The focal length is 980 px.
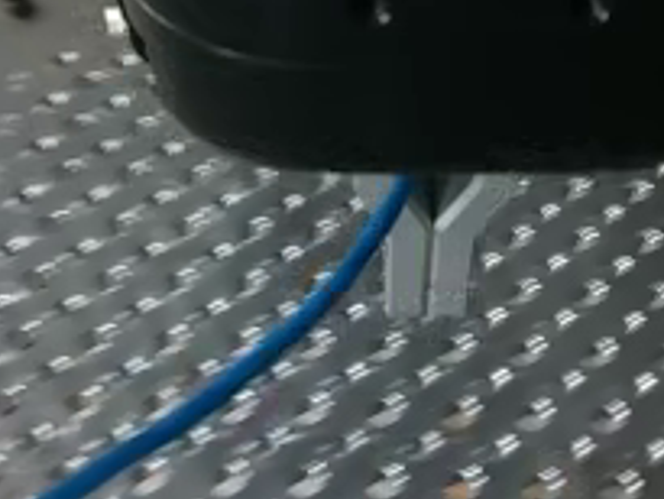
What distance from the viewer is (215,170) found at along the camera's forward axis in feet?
1.024

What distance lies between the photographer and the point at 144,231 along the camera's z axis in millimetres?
297

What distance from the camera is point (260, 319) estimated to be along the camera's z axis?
0.915 feet

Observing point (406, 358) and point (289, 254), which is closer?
point (406, 358)

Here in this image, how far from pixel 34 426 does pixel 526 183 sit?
0.537 feet

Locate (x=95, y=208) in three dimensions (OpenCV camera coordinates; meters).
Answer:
(-0.072, -0.012, 0.301)

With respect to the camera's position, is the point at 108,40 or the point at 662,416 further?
the point at 108,40

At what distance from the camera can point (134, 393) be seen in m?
0.264

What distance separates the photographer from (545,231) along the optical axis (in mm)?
301

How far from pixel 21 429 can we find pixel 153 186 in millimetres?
86

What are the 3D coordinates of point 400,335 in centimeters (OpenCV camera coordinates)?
(1.9, 2.4, 27.7)

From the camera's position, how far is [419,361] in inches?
10.71

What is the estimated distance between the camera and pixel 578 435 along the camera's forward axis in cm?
26.1

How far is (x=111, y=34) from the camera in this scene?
34.8cm

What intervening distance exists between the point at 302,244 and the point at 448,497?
0.288ft

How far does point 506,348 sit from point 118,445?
0.356ft

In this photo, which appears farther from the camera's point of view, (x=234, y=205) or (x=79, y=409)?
(x=234, y=205)
